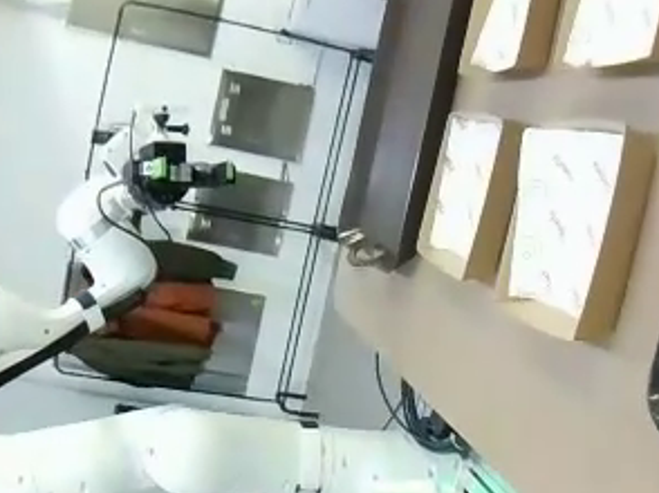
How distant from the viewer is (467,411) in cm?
69.8

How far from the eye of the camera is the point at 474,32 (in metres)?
0.84

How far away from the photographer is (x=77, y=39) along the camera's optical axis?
164.61 inches

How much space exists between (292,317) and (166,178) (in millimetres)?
3542

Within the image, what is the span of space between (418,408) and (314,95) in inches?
144.45

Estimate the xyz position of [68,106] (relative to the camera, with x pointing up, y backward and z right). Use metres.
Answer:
(0.768, -4.184, -1.393)

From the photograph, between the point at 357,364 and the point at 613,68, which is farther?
the point at 357,364

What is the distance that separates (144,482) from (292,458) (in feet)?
0.63

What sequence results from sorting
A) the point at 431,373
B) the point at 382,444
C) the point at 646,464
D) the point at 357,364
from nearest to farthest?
the point at 646,464 < the point at 431,373 < the point at 382,444 < the point at 357,364

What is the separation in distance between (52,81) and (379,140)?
3485 millimetres

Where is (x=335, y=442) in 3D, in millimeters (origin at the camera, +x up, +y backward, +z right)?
(-254, -1038, 7)

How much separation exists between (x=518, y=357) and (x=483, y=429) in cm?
7.5

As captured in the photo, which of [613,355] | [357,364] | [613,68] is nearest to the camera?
[613,355]

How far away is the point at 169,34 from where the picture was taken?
4311 mm

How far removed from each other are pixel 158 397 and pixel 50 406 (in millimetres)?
610

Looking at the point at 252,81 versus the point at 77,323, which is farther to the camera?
the point at 252,81

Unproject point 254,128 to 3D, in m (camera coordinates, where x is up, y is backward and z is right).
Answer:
(0.659, -4.506, -0.417)

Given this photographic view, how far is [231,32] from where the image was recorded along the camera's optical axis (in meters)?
4.44

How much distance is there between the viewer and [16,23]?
4.09 metres

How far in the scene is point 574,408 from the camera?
1.751 ft

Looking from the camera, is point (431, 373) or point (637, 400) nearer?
point (637, 400)

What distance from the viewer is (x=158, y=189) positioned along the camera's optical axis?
43.29 inches

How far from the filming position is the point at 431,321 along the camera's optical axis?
82.3 centimetres
